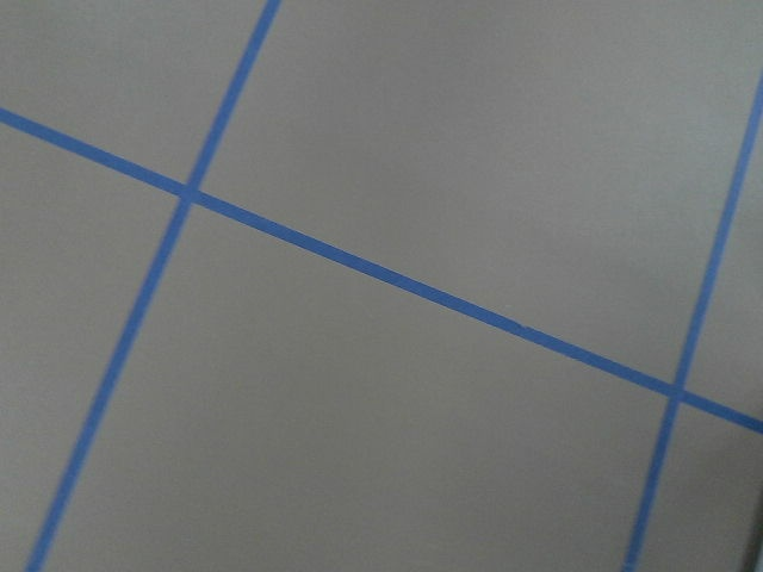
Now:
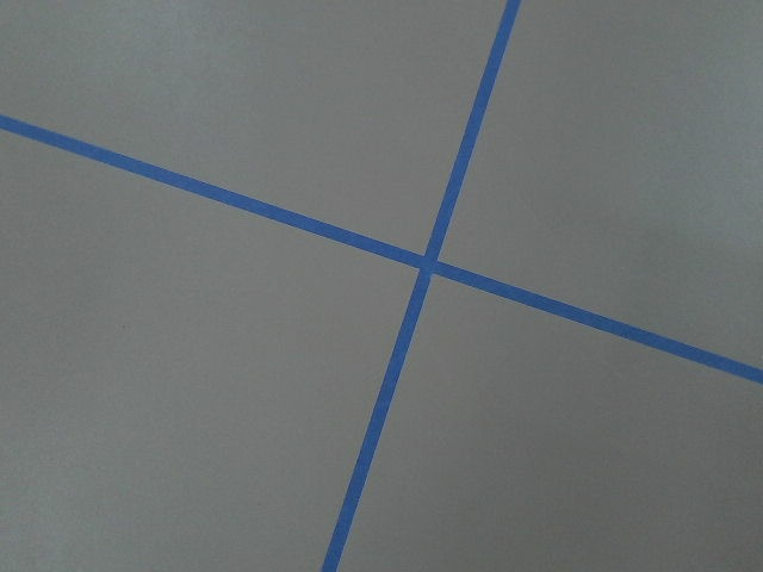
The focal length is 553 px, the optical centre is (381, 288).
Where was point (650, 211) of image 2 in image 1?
[460, 177]
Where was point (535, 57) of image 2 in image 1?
[356, 28]
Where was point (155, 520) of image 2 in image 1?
out of view
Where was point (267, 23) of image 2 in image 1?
out of view
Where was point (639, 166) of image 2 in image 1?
[452, 134]
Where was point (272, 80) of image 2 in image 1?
[96, 39]
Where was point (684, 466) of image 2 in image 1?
[486, 419]
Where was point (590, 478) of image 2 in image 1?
[395, 429]
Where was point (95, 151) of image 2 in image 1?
out of view
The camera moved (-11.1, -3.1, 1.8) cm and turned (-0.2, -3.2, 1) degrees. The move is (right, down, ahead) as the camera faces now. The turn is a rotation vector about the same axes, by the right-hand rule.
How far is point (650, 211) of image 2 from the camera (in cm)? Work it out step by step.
Match in image 1: (460, 177)
Lens distortion: small
With the camera's turn undone = (460, 177) rotated by (0.2, 3.2, -1) degrees = (490, 172)
Disparity in x = 490 - 650 = -160 px
Pixels from centre = 490 - 381 = 109 px
Depth = (focal length * move right - pixels from centre * move ahead) / disparity = (553 * (-11.1) - 109 * 1.8) / (-160) = (-6138.3 - 196.2) / (-160) = -6334.5 / (-160) = 39.6 cm
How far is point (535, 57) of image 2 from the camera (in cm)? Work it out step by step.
Match in image 1: (356, 28)
Lens distortion: small
With the camera's turn undone = (356, 28) rotated by (0.2, 3.2, -1) degrees = (382, 26)
Disparity in x = 382 - 535 = -153 px
Pixels from centre = 382 - 381 = 1 px
Depth = (focal length * move right - pixels from centre * move ahead) / disparity = (553 * (-11.1) - 1 * 1.8) / (-153) = (-6138.3 - 1.8) / (-153) = -6140.1 / (-153) = 40.1 cm
